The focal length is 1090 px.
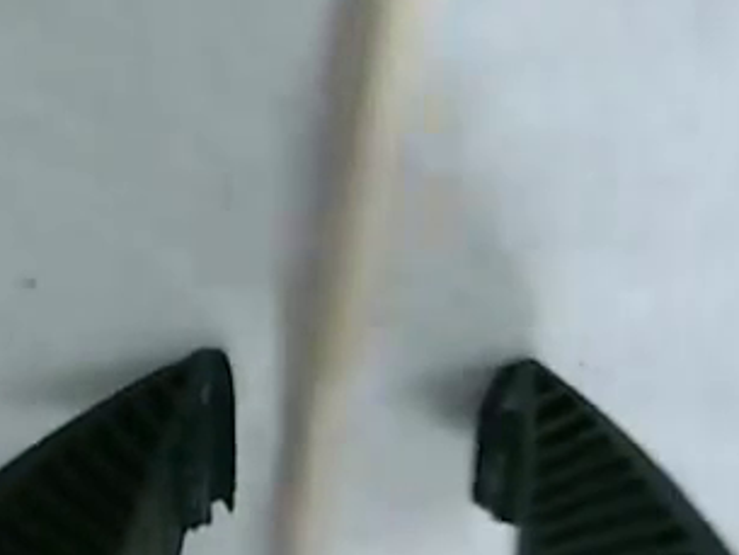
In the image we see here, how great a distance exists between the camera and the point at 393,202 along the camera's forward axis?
0.13 metres

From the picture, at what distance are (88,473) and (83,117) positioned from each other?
0.134ft

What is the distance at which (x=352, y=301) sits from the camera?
0.439 ft

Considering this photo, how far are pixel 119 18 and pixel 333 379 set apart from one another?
0.05m

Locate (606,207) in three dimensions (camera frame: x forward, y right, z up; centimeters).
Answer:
(13.3, 2.8, 0.9)

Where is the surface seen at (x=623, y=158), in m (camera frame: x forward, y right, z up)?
(0.131, 0.030, 0.014)

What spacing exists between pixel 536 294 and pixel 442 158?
0.070 feet

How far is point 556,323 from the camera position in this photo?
13.8 centimetres

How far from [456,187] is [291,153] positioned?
0.79 inches

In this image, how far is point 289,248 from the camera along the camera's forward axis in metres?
0.13

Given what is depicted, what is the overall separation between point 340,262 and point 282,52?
0.087 ft

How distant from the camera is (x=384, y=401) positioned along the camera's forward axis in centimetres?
13.9

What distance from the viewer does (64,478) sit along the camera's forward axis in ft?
0.34

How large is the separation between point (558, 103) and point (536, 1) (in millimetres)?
12

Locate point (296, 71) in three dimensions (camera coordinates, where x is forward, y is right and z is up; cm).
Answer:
(12.3, -0.8, 2.3)

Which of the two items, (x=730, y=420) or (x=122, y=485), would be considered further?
(x=730, y=420)

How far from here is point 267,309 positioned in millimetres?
133

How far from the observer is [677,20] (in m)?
0.13

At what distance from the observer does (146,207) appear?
12.6 cm
